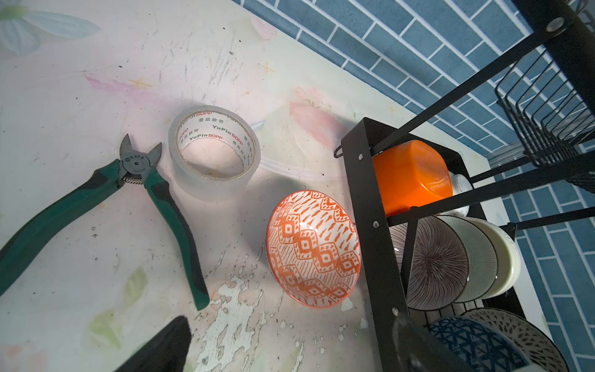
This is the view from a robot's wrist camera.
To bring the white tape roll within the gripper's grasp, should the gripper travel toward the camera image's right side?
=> no
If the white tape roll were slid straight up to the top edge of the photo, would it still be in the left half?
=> yes
